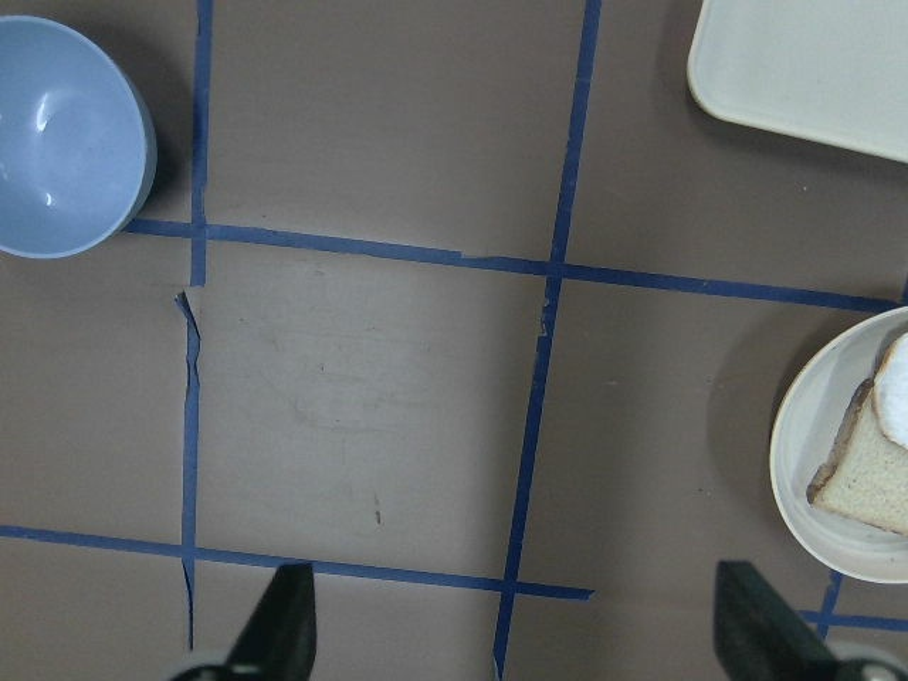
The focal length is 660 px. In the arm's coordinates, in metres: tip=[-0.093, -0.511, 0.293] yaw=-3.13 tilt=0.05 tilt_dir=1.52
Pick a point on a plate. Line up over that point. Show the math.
Plate: pixel (871, 554)
Going straight down, the gripper lands at: (479, 356)
Error right in the picture ≈ 0.278 m
Error up in the picture ≈ -0.149 m
Picture right, in the arm's axes = (cos(yaw), sin(yaw)) = (cos(-3.13), sin(-3.13)) = (-1.000, -0.012)
Picture up, in the arm's axes = (-sin(yaw), cos(yaw)) = (0.012, -1.000)
Move = error right · picture right + error up · picture up = 0.278 · (-1.000, -0.012) + (-0.149) · (0.012, -1.000) = (-0.280, 0.146) m
Goal = tip + move = (-0.093, -0.511) + (-0.280, 0.146) = (-0.373, -0.365) m
Length of the move = √((-0.280)² + 0.146²) = 0.316 m
Lined up before moving (within 0.02 m)? 0.316 ≥ 0.02, so no
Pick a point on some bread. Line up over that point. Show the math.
Bread: pixel (861, 483)
Going straight down, the gripper lands at: (479, 356)
Error right in the picture ≈ 0.261 m
Error up in the picture ≈ -0.091 m
Picture right, in the arm's axes = (cos(yaw), sin(yaw)) = (cos(-3.13), sin(-3.13)) = (-1.000, -0.012)
Picture up, in the arm's axes = (-sin(yaw), cos(yaw)) = (0.012, -1.000)
Move = error right · picture right + error up · picture up = 0.261 · (-1.000, -0.012) + (-0.091) · (0.012, -1.000) = (-0.262, 0.088) m
Goal = tip + move = (-0.093, -0.511) + (-0.262, 0.088) = (-0.355, -0.423) m
Length of the move = √((-0.262)² + 0.088²) = 0.276 m
Lined up before moving (within 0.02 m)? 0.276 ≥ 0.02, so no
